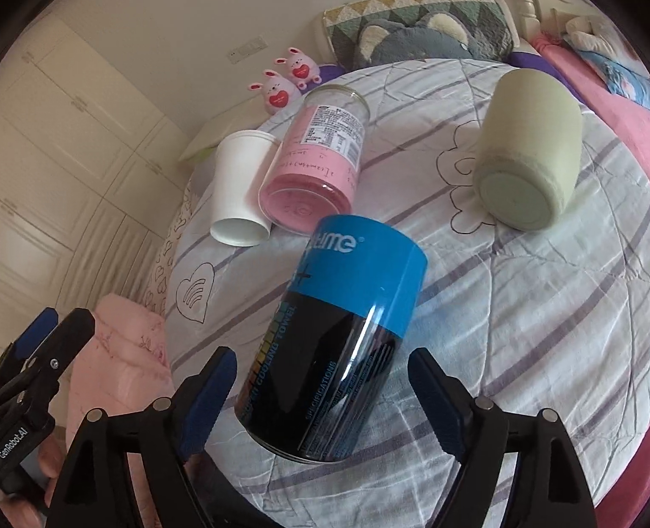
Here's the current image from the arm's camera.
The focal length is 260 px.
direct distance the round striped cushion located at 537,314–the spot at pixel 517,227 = 5.6 cm
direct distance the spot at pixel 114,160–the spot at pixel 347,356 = 197.0 cm
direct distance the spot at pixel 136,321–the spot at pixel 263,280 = 84.1 cm
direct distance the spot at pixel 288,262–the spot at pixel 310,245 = 8.1 cm
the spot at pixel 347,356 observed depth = 9.7 cm
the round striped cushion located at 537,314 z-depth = 10.6 cm
